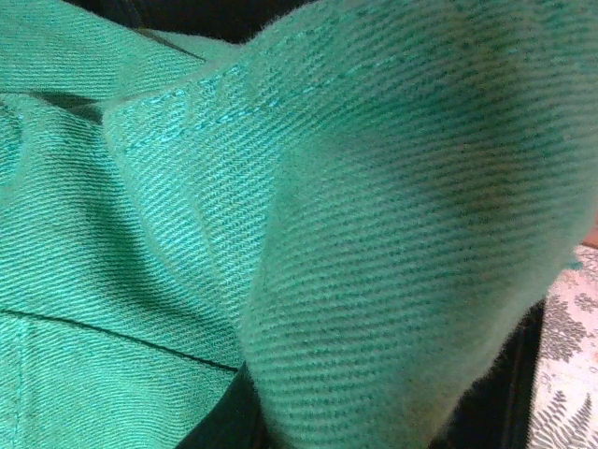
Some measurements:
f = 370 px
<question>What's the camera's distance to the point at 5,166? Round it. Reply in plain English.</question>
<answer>The depth is 10 centimetres.</answer>
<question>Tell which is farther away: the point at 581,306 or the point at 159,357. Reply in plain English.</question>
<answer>I think the point at 581,306.</answer>
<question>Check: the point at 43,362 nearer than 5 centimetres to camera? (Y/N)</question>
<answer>N</answer>
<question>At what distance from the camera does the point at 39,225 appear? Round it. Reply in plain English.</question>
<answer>I'd say 10 centimetres.</answer>
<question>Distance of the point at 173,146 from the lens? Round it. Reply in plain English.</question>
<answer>9 centimetres.</answer>
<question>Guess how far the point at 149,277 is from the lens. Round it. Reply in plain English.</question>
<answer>Approximately 10 centimetres.</answer>
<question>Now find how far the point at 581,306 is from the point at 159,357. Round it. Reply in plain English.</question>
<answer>They're about 37 centimetres apart.</answer>
